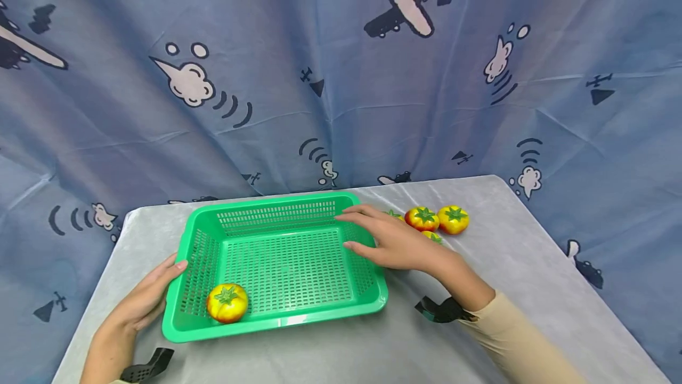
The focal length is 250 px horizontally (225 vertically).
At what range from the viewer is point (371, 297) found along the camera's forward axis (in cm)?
41.4

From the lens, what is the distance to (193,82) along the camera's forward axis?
42.4cm

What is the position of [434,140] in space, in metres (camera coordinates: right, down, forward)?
(0.245, -0.136, 0.599)

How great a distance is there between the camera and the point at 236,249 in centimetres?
57.3

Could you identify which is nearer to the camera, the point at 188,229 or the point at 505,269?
the point at 188,229

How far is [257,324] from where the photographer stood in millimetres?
377

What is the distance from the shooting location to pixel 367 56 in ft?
1.525

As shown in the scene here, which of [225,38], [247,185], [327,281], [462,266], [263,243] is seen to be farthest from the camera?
[247,185]

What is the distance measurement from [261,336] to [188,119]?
0.461 m

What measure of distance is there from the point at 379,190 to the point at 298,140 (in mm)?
272

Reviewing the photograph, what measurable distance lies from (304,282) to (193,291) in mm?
203

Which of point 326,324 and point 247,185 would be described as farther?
point 247,185

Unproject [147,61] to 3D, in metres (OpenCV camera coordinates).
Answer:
(-0.282, -0.223, 0.393)

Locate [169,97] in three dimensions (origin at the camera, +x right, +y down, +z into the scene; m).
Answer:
(-0.280, -0.183, 0.444)

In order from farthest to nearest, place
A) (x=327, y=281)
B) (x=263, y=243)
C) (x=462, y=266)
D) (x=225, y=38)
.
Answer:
(x=263, y=243) > (x=327, y=281) > (x=225, y=38) > (x=462, y=266)

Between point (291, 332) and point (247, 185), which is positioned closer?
point (291, 332)

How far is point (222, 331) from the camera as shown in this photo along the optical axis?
374mm

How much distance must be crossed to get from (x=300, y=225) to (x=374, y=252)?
27.2 cm

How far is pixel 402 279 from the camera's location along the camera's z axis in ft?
1.718

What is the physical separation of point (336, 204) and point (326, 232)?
3.49 inches

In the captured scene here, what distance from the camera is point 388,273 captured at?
524 mm

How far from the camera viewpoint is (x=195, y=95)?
0.438m

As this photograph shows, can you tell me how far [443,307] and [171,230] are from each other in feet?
1.959
